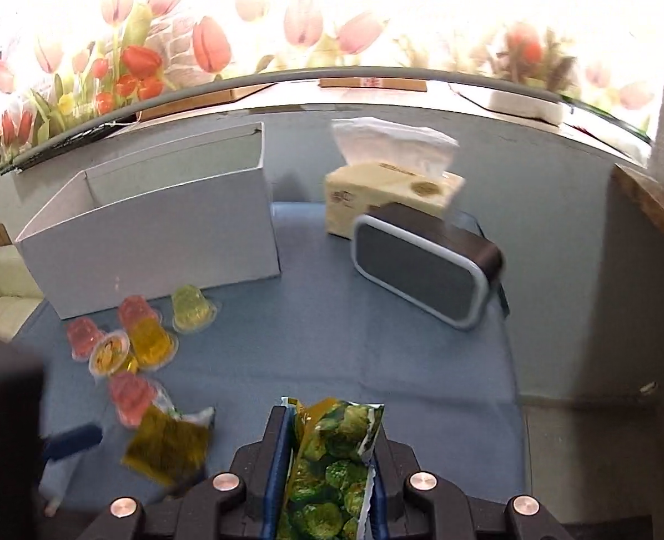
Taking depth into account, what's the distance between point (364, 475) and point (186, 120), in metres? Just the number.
0.619

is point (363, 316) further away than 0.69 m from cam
Nope.

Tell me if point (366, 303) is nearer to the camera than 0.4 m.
Yep.

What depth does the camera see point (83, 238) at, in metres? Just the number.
0.273

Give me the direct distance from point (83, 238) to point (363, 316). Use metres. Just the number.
0.286

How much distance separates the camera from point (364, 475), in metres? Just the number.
0.078

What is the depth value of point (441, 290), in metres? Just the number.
0.279

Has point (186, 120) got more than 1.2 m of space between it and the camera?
Nope.

